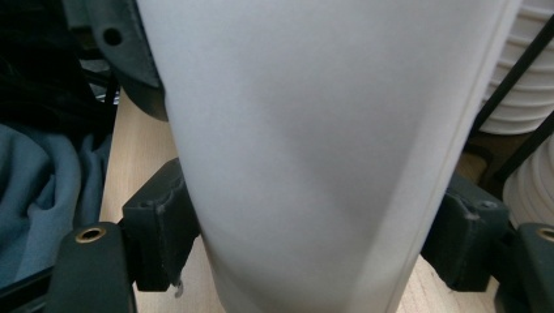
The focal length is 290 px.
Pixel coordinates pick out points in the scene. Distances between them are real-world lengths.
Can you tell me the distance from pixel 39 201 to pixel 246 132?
24.3 cm

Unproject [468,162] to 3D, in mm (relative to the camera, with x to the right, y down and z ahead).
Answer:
(141, 5, 206)

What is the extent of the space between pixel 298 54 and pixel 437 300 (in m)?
0.181

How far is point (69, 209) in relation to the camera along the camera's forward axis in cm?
19.6

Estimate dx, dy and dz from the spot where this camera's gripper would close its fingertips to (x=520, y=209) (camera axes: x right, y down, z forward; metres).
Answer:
(0.131, 0.024, 0.049)

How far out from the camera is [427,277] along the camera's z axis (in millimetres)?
170

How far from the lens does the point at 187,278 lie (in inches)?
7.36

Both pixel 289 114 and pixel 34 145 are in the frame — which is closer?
pixel 289 114

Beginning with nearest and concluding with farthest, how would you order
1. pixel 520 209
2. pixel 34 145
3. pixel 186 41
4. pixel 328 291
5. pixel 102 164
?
pixel 186 41, pixel 328 291, pixel 520 209, pixel 34 145, pixel 102 164

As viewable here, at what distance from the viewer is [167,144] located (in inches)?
10.02

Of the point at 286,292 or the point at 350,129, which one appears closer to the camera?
the point at 350,129

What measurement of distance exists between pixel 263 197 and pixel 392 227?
0.027 meters

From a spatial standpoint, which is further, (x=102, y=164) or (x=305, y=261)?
(x=102, y=164)

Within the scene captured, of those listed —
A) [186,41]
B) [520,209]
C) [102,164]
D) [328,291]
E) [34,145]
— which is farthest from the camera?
[102,164]

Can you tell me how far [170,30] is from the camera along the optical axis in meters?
0.042

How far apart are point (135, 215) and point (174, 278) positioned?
0.068 feet

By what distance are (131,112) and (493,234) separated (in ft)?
0.978

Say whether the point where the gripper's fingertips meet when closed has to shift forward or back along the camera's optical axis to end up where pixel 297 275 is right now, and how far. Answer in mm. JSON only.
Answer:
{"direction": "back", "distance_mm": 48}

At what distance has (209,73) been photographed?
0.043 m

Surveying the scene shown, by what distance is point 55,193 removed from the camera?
21.4 centimetres

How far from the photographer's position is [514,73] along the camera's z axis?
0.157 metres

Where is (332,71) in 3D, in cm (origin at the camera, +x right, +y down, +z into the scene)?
(0.8, -1.2, 3.9)

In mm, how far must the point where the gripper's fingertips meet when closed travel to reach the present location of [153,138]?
192

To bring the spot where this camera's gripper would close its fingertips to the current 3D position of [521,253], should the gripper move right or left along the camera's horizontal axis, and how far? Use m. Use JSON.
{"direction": "right", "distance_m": 0.042}

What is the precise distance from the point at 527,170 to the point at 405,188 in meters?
0.160

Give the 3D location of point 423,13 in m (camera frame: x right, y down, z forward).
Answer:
(0.019, -0.018, 0.036)

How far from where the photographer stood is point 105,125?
30.7 cm
